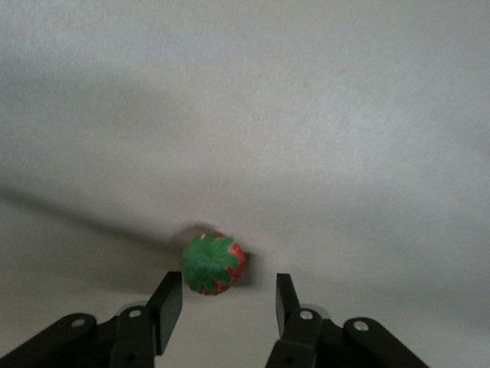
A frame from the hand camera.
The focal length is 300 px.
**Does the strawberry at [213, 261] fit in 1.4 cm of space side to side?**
No

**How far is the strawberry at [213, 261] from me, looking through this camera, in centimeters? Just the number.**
13.8

